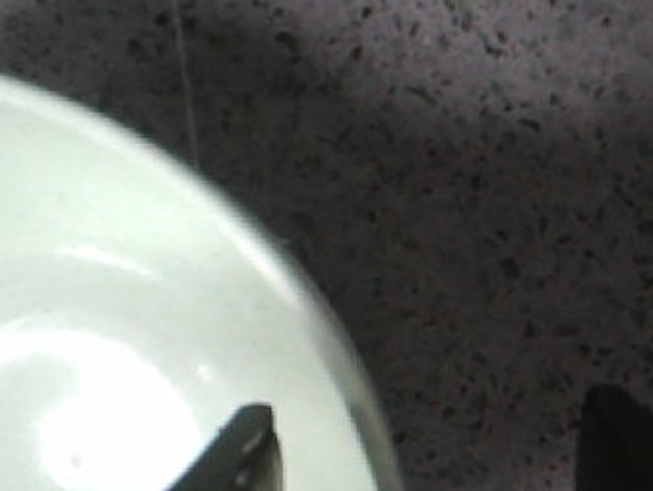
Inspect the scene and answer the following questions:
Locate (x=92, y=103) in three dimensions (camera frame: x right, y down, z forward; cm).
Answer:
(-4.1, -2.5, 17.3)

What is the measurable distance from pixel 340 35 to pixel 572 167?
0.150 ft

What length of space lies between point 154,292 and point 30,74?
0.044 m

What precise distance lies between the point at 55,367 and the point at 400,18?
8.7cm

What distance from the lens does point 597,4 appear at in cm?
15.5

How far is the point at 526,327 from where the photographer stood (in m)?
0.162

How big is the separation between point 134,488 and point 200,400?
2.0cm

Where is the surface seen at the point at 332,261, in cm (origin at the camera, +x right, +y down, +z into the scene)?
(0.1, 0.3, 16.7)

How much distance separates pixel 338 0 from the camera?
163mm

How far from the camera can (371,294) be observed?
0.167 metres

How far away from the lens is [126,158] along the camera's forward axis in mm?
113

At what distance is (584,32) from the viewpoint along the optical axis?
0.511 feet

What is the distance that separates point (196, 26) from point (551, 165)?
66mm

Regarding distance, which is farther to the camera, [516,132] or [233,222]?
[516,132]

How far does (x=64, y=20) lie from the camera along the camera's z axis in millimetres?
172

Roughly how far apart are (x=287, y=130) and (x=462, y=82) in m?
0.031

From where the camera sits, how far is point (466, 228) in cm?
16.3

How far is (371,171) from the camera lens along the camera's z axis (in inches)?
6.48

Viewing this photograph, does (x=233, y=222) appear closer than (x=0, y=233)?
Yes

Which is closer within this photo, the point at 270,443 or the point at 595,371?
the point at 270,443

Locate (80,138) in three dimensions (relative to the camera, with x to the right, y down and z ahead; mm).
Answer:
(-29, -13, 118)
